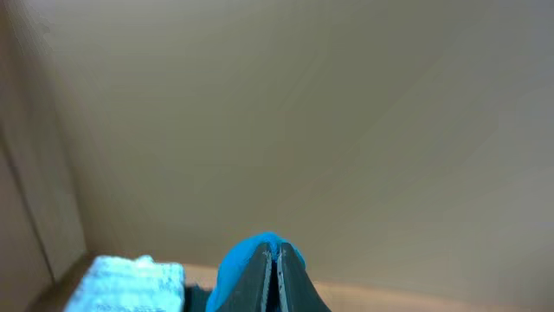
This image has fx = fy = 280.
In this picture, how far from the camera is the spot at (210, 56)?
52.5 centimetres
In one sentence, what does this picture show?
It shows a blurry view of a large beige wall, with a dark gripper and some blue, cloth-like items at the bottom edge.
Looking at this photo, is the pale folded cloth @ (130, 282) or the spot at (156, 17) farther from where the picture was taken?
the pale folded cloth @ (130, 282)
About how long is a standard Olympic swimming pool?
50 metres
How far off is the spot at (480, 124) from whoever took this picture?
52.7 centimetres
Looking at this photo, what's the depth of the spot at (195, 128)?
59.4 centimetres
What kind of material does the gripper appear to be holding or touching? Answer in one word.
Fabric
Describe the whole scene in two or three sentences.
A plain beige wall fills most of the view, with a darker vertical edge at the far left. Along the bottom, a pale blue, cloth-like item sits on the left, and a brighter blue item is near the centre behind the dark tips of the gripper. The image is rather blurry.
